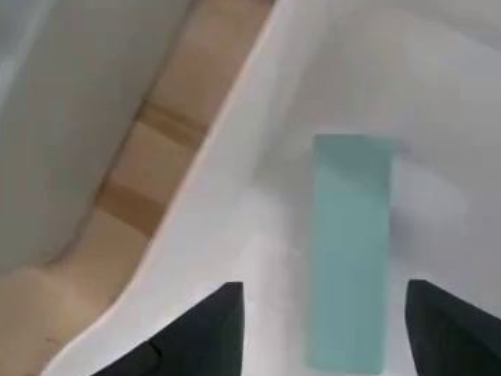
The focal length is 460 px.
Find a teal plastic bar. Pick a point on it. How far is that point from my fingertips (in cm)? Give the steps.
Where the fingertips would meet: at (330, 299), depth ~ 10.9 cm
Teal plastic bar: at (352, 252), depth ~ 18.1 cm
Ahead = object depth - fingertip depth = 18.1 - 10.9 = 7.2 cm
Right of the fingertips ~ 1.5 cm
Down from the fingertips ~ -0.6 cm
Distance = sqrt(ahead**2 + right**2 + down**2) = sqrt(7.2**2 + 1.5**2 + (-0.6)**2) = 7.4 cm
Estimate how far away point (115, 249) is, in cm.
21.5
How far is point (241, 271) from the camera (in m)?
0.201
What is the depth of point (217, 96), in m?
0.208
